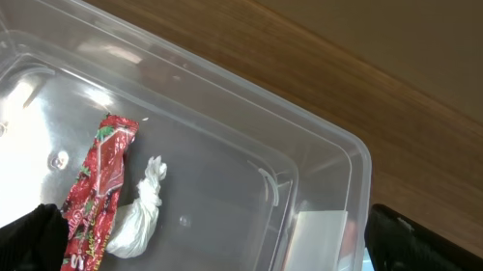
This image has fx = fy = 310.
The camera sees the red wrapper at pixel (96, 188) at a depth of 9.7 in.
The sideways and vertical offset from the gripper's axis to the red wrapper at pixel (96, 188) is 3.7 in left and 3.6 in down.
